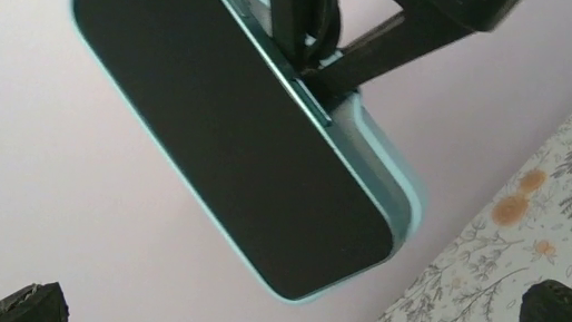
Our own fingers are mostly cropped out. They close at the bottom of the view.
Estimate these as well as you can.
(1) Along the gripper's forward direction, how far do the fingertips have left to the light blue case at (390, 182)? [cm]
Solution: ~5.3 cm
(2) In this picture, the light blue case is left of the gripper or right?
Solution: right
